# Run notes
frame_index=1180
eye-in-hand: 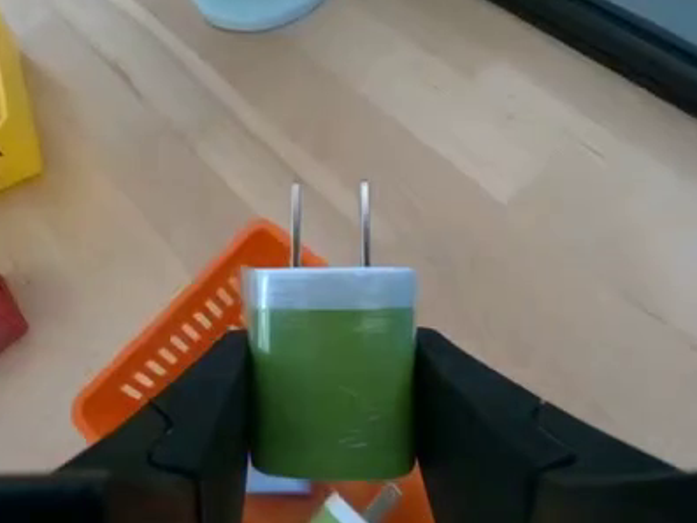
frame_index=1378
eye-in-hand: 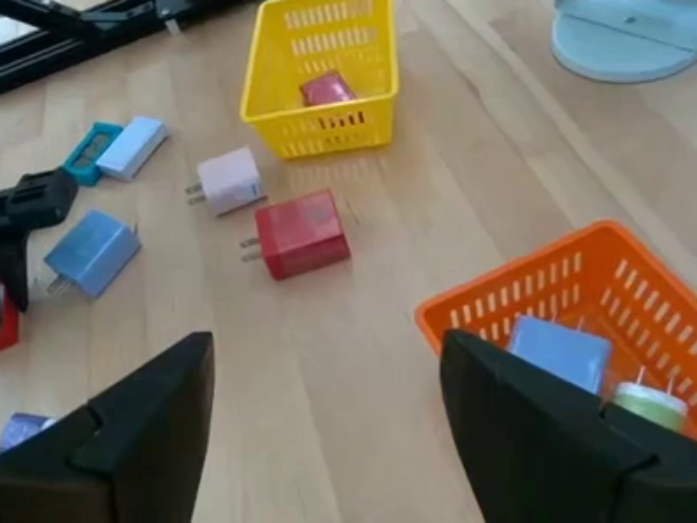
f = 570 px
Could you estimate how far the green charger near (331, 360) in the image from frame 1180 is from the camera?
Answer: It's about 8.8cm away.
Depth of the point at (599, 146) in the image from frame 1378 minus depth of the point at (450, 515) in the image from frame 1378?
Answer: The gap is 11.6cm.
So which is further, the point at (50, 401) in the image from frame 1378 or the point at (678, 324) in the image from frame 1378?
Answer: Probably the point at (50, 401) in the image from frame 1378.
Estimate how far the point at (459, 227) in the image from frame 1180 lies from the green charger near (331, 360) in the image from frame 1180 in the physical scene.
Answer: 21.3cm
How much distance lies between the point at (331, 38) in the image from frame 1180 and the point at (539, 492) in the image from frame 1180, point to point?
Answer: Estimated: 33.5cm.
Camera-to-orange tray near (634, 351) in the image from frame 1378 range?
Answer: Depth: 31.4cm.
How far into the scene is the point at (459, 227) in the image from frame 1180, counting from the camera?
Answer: Looks like 29.1cm.
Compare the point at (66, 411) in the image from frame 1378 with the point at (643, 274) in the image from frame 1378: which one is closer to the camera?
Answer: Going with the point at (643, 274) in the image from frame 1378.
